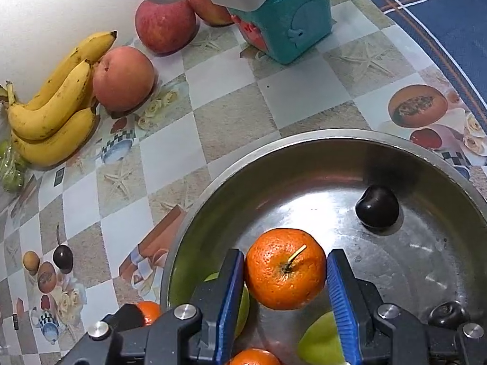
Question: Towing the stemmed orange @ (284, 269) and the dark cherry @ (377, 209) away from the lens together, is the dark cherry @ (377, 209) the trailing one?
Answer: No.

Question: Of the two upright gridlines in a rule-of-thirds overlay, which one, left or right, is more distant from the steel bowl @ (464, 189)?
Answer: Left.

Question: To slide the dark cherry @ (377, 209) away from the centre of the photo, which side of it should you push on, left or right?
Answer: Left.

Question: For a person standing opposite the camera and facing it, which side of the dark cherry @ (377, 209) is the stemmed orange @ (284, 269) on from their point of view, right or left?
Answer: Right.

